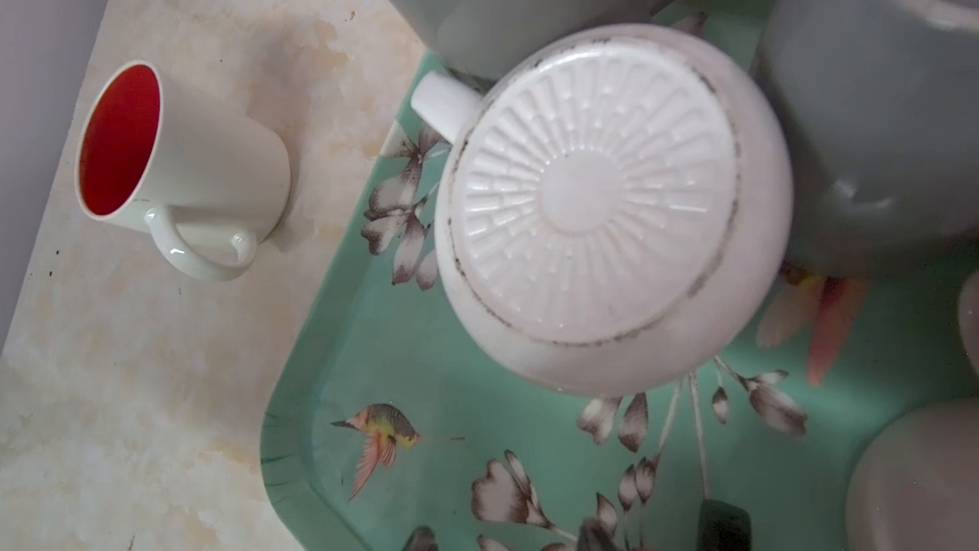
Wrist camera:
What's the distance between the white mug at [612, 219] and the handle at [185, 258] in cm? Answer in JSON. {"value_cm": 23.9}
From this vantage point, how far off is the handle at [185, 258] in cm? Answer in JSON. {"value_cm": 23.9}
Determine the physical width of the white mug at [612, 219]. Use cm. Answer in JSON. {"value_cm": 8.7}
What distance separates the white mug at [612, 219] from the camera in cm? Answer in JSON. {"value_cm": 10.5}
